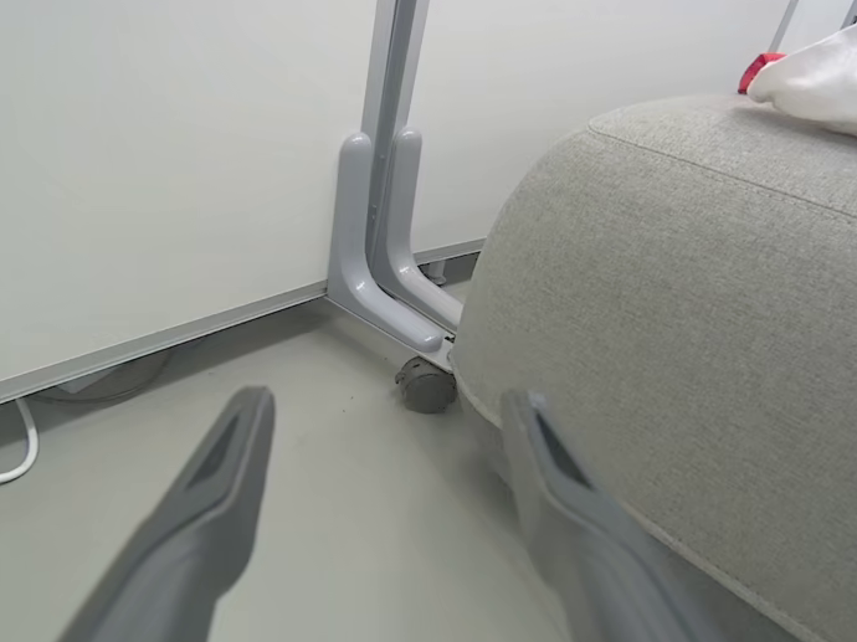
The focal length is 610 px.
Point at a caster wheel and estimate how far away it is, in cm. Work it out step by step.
Position in the image: (426, 386)
Opposite edges: (397, 372), (450, 403)
Size in the image = √((450 - 397)² + (403 - 372)²) = 61 px
True size ≈ 6.5 cm
Depth = focal length × true size / size in the image = 610 × 6.5 / 61 = 65.0 cm
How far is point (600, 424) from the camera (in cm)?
39.9
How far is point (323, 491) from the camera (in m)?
0.542
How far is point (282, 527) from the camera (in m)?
0.502
